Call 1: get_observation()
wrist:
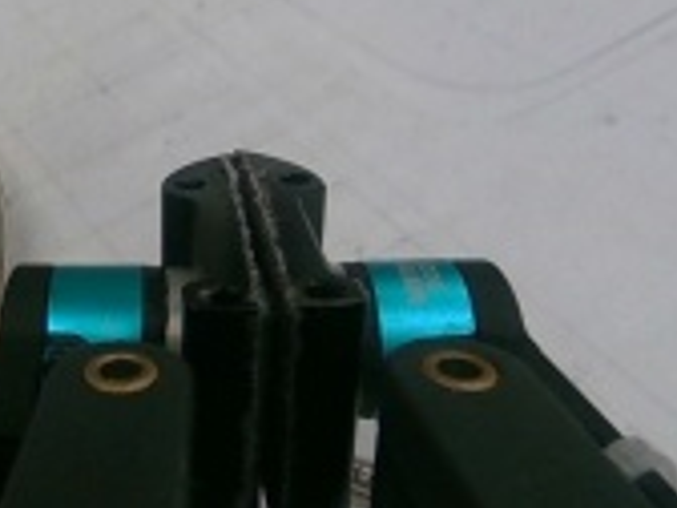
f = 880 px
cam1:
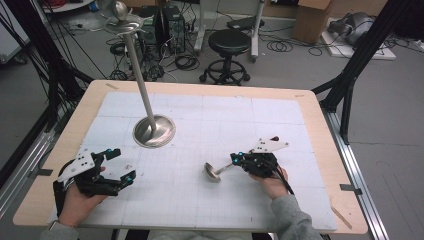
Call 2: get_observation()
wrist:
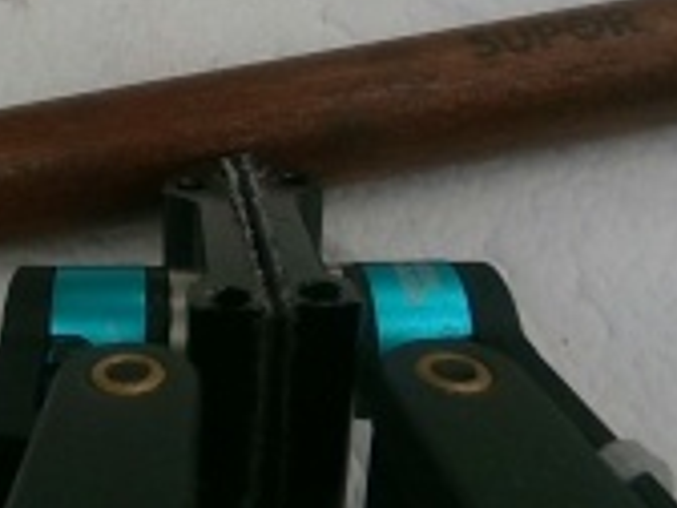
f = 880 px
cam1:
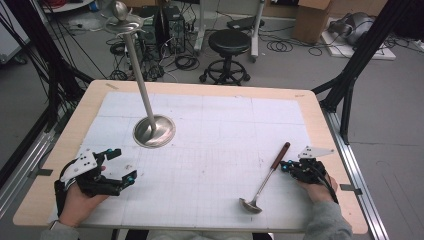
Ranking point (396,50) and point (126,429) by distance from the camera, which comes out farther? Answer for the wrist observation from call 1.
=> Point (396,50).
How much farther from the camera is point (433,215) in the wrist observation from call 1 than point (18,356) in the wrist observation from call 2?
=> 10.1 cm.
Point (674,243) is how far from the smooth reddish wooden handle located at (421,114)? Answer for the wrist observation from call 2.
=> About 3.5 cm.
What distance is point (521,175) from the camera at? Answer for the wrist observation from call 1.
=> About 18.3 cm.
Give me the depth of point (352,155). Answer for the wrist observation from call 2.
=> About 10.5 cm.
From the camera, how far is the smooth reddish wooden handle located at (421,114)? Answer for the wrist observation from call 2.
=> About 12.0 cm.
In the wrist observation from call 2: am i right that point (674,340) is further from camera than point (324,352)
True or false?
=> True.
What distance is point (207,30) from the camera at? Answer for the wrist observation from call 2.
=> About 12.5 cm.
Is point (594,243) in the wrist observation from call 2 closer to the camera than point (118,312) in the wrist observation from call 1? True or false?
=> False.
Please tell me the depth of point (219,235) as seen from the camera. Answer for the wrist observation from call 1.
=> About 8.4 cm.
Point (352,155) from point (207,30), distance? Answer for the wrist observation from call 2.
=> About 3.5 cm.
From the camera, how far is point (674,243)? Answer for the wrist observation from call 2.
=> About 12.1 cm.
